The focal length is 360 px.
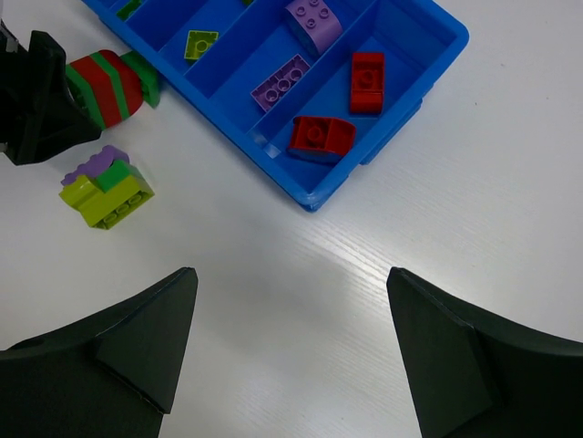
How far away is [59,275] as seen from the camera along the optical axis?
1.236 ft

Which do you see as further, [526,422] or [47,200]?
[47,200]

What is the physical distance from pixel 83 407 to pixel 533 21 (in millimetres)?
487

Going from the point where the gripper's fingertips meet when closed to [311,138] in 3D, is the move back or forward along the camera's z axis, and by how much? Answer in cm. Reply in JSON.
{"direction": "forward", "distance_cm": 17.9}

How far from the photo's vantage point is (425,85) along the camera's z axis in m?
0.29

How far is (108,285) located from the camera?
372 mm

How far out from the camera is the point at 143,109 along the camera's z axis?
39.1 centimetres

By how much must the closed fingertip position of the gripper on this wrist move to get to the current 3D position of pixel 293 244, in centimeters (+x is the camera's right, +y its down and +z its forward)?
(-0.2, -0.1, 21.6)

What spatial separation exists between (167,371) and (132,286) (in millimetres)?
288

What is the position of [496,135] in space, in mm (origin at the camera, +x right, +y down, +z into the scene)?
(202, -90, 363)

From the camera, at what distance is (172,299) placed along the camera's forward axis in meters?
0.12

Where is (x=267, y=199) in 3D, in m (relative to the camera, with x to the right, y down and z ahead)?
(-0.032, -0.025, 0.371)

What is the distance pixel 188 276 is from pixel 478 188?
1.049 feet

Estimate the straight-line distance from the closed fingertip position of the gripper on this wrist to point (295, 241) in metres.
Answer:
0.22

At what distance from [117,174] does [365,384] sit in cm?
31.8

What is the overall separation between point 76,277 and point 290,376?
246 millimetres

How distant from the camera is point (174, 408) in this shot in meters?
0.35

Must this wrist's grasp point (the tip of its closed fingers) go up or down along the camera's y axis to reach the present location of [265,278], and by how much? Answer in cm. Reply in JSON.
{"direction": "down", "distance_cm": 3.4}

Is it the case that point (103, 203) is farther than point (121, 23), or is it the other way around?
point (103, 203)

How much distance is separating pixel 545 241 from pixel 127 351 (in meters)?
0.39

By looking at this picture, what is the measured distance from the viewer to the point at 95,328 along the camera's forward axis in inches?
3.33

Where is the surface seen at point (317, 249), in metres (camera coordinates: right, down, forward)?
(0.019, 0.026, 0.362)

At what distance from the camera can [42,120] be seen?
270mm

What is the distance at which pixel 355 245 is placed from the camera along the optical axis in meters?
0.36

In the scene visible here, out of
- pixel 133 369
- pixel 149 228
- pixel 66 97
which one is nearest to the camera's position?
pixel 133 369

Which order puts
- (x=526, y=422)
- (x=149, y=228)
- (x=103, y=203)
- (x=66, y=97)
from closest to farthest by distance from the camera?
(x=526, y=422)
(x=66, y=97)
(x=103, y=203)
(x=149, y=228)

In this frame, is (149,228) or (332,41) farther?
(149,228)
